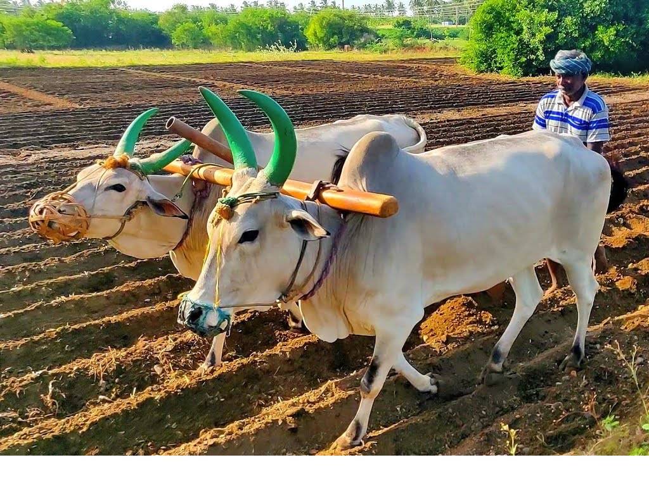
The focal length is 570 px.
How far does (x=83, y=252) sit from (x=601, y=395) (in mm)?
4525

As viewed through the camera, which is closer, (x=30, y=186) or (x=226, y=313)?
(x=226, y=313)

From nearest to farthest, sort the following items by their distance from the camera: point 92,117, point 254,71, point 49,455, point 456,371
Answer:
point 49,455, point 456,371, point 92,117, point 254,71

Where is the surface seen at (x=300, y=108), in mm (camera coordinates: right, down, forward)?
(-598, -3391, 14336)

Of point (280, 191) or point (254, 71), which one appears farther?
point (254, 71)

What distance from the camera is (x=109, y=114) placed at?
13250 millimetres

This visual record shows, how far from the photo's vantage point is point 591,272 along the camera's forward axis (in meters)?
3.67

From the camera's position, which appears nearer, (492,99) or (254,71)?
(492,99)

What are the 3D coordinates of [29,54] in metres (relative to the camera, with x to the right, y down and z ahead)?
(-10.57, -6.76, 20.41)

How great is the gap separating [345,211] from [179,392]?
1.61 meters

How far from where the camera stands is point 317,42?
32.7 metres

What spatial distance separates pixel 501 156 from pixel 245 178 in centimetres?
153

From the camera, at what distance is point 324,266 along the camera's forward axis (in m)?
2.71

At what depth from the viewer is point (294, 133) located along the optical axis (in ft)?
8.01

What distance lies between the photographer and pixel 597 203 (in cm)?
348

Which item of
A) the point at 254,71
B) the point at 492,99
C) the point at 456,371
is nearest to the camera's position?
the point at 456,371

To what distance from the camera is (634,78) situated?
18.6m

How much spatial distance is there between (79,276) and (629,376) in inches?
169

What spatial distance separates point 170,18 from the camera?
24.4m

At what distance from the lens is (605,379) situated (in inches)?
141

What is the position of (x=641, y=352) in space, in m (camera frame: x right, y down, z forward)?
(2.11, 0.73, 3.79)

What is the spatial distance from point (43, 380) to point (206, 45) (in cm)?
2778

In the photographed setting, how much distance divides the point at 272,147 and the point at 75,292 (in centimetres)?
211
